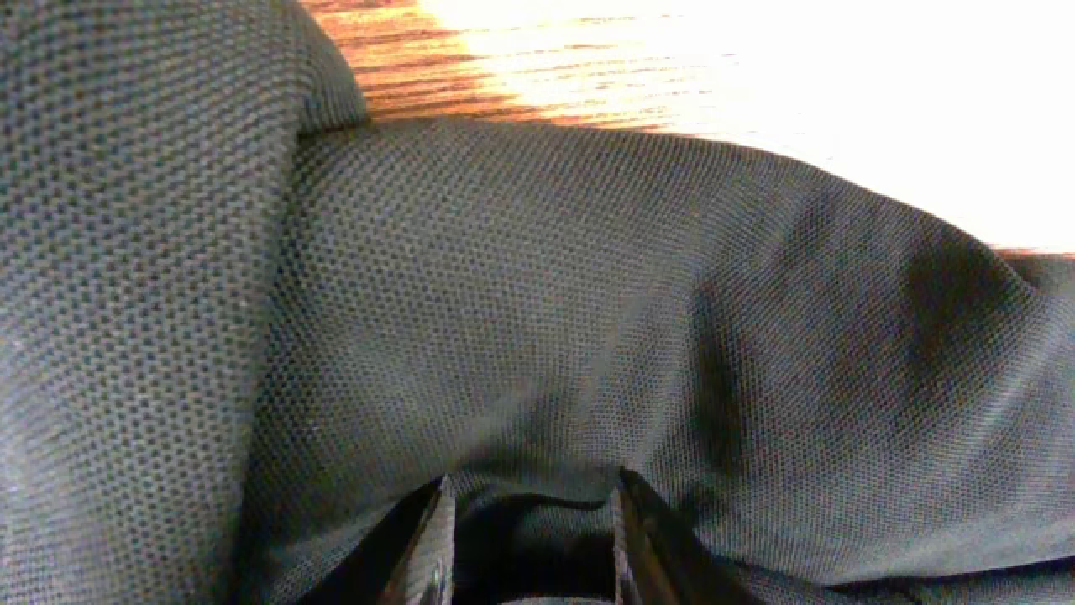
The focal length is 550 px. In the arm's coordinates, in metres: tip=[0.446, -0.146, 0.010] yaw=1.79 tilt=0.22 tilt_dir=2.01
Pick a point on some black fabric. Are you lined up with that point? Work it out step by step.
Black fabric: pixel (674, 288)
Spot straight below the gripper: (528, 481)
Error right in the picture: about 0.025 m
Error up in the picture: about 0.035 m
Picture right, in the arm's axes = (cos(yaw), sin(yaw)) = (cos(1.79), sin(1.79)) = (-0.217, 0.976)
Picture up, in the arm's axes = (-sin(yaw), cos(yaw)) = (-0.976, -0.217)
Move = error right * picture right + error up * picture up = 0.025 * (-0.217, 0.976) + 0.035 * (-0.976, -0.217) = (-0.040, 0.017) m
Goal = tip + move = (0.446, -0.146) + (-0.040, 0.017) = (0.406, -0.129) m
Length of the move = sqrt((-0.040)^2 + 0.017^2) = 0.043 m
Lined up (within 0.02 m)? 0.043 >= 0.02, so no
